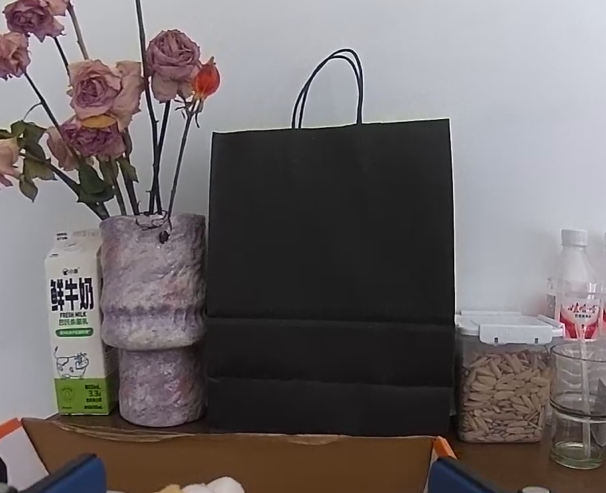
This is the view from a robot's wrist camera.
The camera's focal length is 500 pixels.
### For the log: distance between the seed jar seen at (502, 386) and the box seen at (234, 453)? Roughly is fine. Don't use digits.
twenty-eight centimetres

### Figure out whether the seed jar seen at (502, 386) or the box seen at (234, 453) is nearer the camera.
the box

### I'd like the distance from the camera to point (188, 338). Roughly is fine. Don't use digits.
fifty-two centimetres

